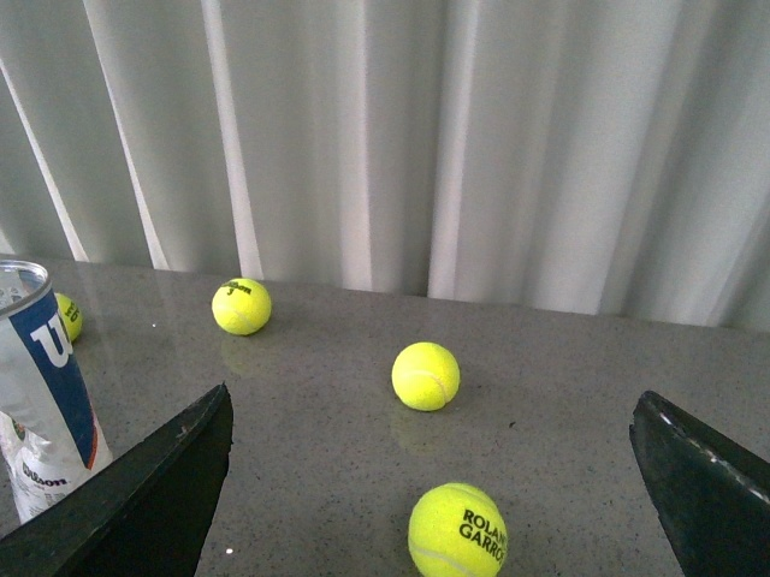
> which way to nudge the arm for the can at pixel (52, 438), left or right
Left
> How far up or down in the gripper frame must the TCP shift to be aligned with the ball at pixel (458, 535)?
22.4 centimeters down
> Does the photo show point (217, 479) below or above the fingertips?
Below
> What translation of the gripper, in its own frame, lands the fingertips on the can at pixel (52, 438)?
20.4 centimeters left / 14.3 centimeters down / 12.3 centimeters forward
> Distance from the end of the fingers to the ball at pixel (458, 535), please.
25.6 centimeters
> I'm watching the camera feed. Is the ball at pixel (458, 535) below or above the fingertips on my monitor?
Below
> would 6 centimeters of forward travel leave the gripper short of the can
Yes
